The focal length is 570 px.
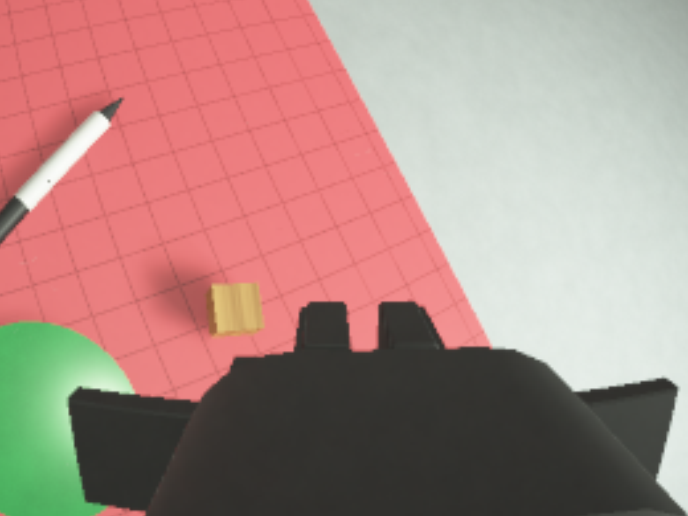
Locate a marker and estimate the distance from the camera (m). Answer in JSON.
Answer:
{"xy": [19, 205], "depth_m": 0.236}

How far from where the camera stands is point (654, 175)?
1.463 metres

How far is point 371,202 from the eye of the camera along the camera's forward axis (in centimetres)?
31.9

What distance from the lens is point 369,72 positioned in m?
1.188

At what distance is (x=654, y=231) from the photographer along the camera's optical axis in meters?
1.393

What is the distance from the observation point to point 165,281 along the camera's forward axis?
26.6cm

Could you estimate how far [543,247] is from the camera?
1229 mm

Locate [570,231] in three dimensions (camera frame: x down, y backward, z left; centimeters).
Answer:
(-4.4, -127.3, -53.1)

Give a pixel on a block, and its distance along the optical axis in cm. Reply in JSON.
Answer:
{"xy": [234, 310], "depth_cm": 25.3}

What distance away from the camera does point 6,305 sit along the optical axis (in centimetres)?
23.3

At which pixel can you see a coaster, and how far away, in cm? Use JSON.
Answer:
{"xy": [22, 419], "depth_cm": 22.0}

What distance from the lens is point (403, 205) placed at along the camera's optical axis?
1.072 feet
